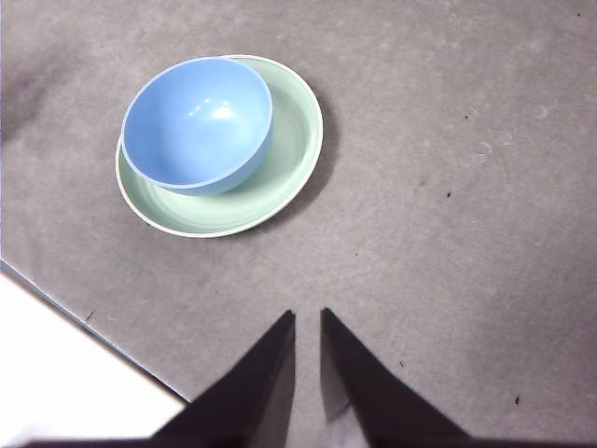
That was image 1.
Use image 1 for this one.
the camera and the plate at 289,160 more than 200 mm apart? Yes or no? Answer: yes
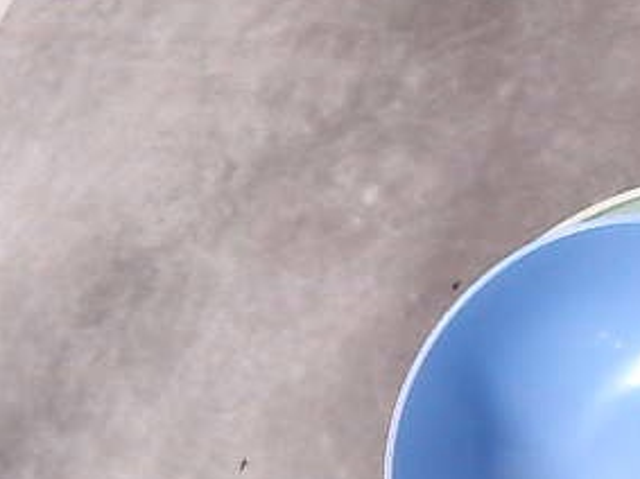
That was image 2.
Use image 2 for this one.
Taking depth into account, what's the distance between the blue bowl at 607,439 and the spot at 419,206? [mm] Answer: Just about 156 mm.
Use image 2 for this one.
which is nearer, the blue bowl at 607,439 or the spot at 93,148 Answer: The blue bowl at 607,439 is nearer the lens.
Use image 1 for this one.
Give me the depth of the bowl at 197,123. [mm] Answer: Estimated at 413 mm.
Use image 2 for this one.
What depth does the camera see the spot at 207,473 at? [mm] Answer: It's 454 mm away.
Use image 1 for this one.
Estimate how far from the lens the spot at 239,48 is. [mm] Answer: It's roughly 470 mm from the lens.
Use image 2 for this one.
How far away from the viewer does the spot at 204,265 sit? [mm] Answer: It's 533 mm away.
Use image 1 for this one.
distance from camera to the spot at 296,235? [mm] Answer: The depth is 371 mm.
